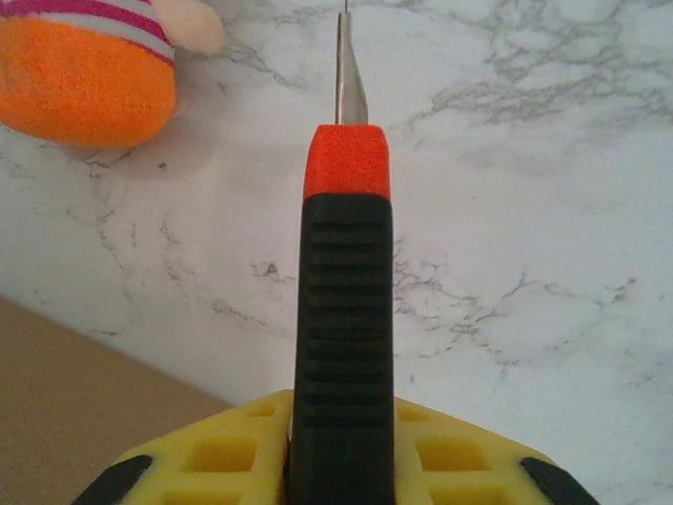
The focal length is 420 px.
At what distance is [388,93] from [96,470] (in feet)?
0.83

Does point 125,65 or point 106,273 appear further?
point 106,273

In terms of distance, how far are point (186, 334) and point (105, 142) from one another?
0.339 ft

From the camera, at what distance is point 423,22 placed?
223mm

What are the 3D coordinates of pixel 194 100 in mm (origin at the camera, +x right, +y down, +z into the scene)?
(-79, -86, 228)

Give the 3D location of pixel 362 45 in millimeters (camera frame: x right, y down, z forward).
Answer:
(14, -115, 224)

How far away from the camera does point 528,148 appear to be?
0.22 metres

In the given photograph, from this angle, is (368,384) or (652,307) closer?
(368,384)

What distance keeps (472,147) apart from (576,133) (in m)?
0.06

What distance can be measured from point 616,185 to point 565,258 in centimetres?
4.7

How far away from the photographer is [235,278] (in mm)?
220

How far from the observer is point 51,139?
193 millimetres

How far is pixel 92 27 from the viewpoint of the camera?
16.6 cm

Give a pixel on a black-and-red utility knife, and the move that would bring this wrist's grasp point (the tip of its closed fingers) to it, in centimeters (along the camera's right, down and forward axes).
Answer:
(342,316), offset (0.0, -2.7, -3.0)

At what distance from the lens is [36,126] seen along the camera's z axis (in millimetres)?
182

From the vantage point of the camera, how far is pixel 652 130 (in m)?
0.21

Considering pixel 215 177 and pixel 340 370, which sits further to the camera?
pixel 215 177

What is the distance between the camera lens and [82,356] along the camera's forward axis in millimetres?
223
